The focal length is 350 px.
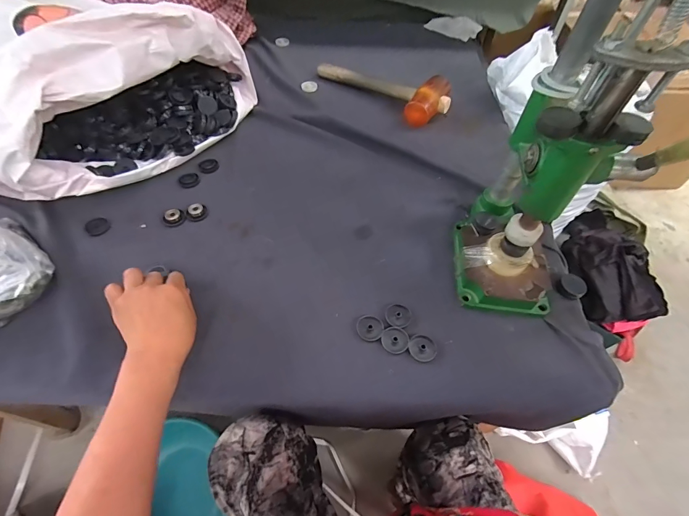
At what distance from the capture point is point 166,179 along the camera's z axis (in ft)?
1.92

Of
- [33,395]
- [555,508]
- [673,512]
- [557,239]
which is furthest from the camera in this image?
[557,239]

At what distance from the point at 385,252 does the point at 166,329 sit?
0.983ft

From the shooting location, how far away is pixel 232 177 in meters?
0.60

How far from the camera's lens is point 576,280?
18.67 inches

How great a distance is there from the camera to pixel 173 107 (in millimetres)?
607

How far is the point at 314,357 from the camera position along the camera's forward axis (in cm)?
42.7

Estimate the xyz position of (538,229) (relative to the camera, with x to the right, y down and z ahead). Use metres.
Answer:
(0.231, -0.034, 0.416)

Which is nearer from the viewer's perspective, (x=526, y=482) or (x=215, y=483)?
(x=215, y=483)

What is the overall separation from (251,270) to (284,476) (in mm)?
256

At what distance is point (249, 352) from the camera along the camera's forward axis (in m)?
0.42

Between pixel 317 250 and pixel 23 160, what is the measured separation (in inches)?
15.29

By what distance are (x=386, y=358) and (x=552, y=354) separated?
7.99 inches

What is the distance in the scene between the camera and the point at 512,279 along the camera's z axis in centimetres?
45.4

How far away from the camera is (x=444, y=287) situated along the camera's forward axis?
1.560ft

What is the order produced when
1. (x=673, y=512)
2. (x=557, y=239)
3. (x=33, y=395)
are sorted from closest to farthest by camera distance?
(x=33, y=395), (x=673, y=512), (x=557, y=239)

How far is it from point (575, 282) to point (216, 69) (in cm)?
71.1

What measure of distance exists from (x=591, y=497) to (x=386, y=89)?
37.90 inches

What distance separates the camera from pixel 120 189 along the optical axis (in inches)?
22.29

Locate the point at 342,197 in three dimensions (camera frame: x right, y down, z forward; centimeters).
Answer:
(-0.4, -9.9, 57.0)

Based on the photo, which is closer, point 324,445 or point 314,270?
point 314,270

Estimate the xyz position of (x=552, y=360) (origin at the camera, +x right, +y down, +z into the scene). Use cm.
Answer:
(25.2, 12.4, 42.0)

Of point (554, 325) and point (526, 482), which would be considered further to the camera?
point (526, 482)
